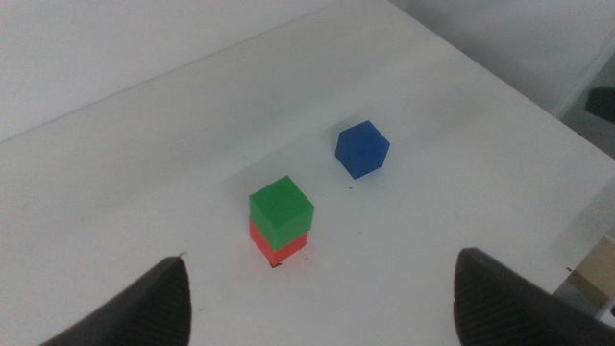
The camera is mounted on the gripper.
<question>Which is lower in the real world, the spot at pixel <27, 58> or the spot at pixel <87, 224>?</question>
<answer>the spot at pixel <87, 224></answer>
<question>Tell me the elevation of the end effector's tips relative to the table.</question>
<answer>14.8 inches</answer>
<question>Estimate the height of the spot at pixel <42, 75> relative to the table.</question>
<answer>3.1 inches</answer>
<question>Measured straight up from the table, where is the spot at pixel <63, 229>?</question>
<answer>0.0 inches</answer>
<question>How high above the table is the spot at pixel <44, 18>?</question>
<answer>6.0 inches</answer>
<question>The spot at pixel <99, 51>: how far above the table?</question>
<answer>3.1 inches</answer>
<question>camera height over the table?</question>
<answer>19.3 inches</answer>
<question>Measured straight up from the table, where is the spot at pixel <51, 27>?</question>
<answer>5.4 inches</answer>
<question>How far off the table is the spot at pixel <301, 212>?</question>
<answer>3.8 inches</answer>
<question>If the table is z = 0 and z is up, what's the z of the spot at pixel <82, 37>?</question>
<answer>4.3 inches</answer>
